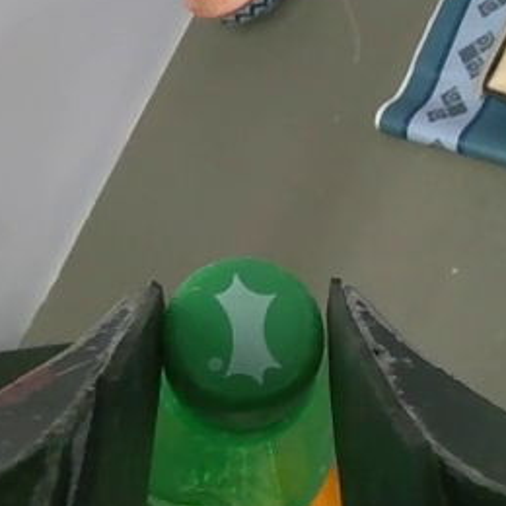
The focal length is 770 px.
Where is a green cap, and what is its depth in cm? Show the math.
Pixel: (242, 329)
Endpoints: (244, 259), (244, 427)
Apparent size = 427 - 259 = 168 px
Physical size ~ 2.9 cm
Depth = focal length * physical size / apparent size = 770 * 2.9 / 168 = 13.3 cm
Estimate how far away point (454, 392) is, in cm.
9.3
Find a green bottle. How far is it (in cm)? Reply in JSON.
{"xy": [242, 436], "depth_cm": 14.3}
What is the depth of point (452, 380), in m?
0.097
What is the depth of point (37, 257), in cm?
83.9
